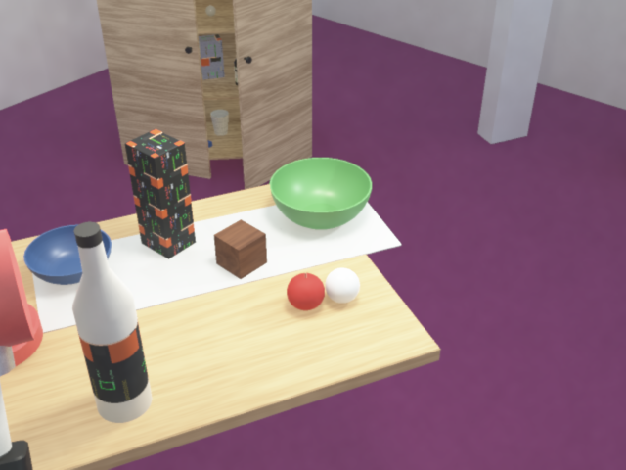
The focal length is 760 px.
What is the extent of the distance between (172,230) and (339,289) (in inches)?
12.52

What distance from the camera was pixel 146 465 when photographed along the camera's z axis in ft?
6.861

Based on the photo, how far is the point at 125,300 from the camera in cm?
95.4

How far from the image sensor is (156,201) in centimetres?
127.0

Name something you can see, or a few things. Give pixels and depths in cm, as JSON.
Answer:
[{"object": "bottle", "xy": [109, 333], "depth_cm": 95.0}, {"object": "ball", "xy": [342, 285], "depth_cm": 121.0}, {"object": "cube", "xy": [241, 249], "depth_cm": 125.8}, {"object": "box", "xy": [161, 192], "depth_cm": 125.7}]

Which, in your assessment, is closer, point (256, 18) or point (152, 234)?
point (152, 234)

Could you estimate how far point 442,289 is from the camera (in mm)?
2690

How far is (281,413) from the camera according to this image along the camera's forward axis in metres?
2.236

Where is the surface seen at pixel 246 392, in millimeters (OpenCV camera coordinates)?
(-95, 226, 1091)

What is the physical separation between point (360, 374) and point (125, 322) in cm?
35.9

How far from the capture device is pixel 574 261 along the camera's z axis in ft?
9.239

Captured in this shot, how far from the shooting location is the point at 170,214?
1.295 m

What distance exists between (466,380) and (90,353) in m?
1.590

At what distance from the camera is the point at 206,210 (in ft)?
4.806

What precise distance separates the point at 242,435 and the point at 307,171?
100.0 centimetres

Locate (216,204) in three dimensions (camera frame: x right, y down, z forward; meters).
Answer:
(-0.188, -0.060, 1.481)

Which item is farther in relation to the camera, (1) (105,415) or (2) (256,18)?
(2) (256,18)

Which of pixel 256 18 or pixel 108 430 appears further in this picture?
pixel 256 18
